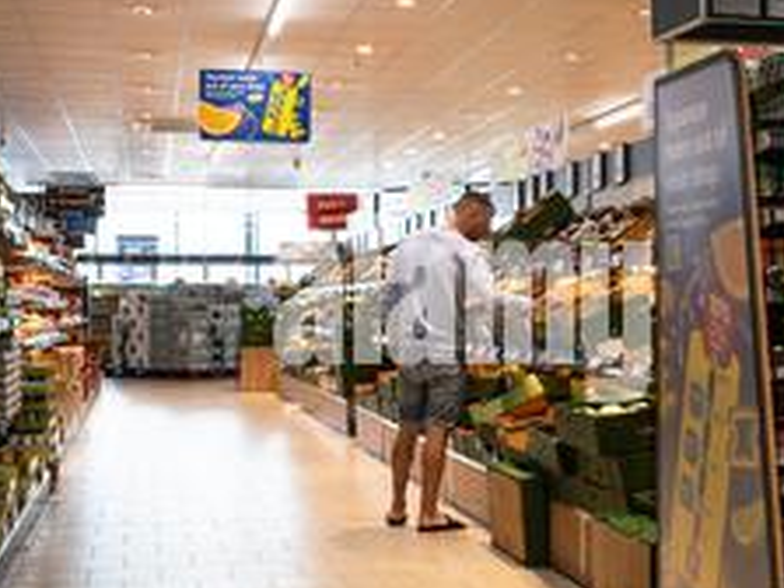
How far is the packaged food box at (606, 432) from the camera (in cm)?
523.4
